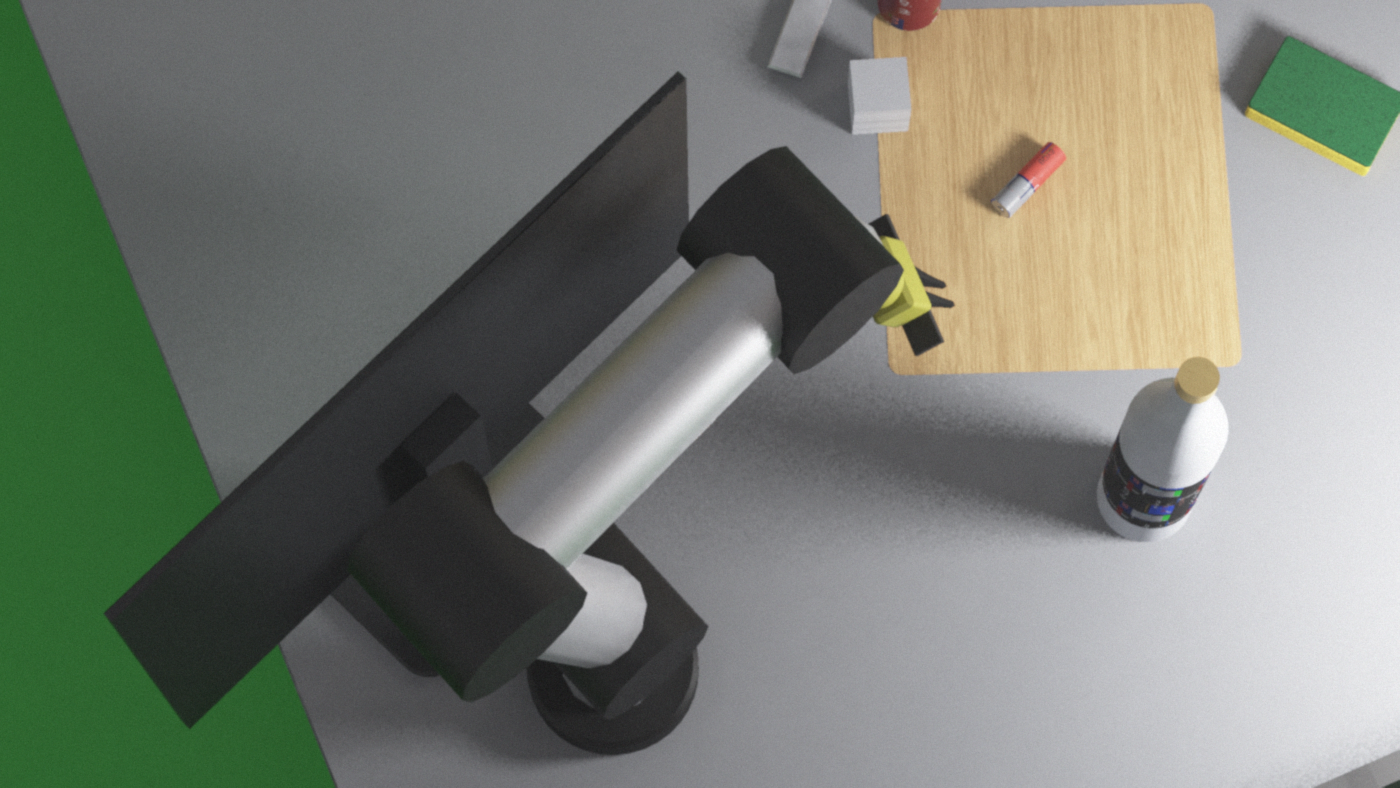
What distance is the bottle @ (x=1164, y=453) from the camera at? Don't use digits. Two hundred thirty-seven centimetres.
I want to know how far the spot at pixel (x=687, y=694) is from the camera. Don't use digits. Two hundred forty-nine centimetres.
What is the depth value of the spot at pixel (x=189, y=294)? Don't use digits. Two hundred sixty-three centimetres.
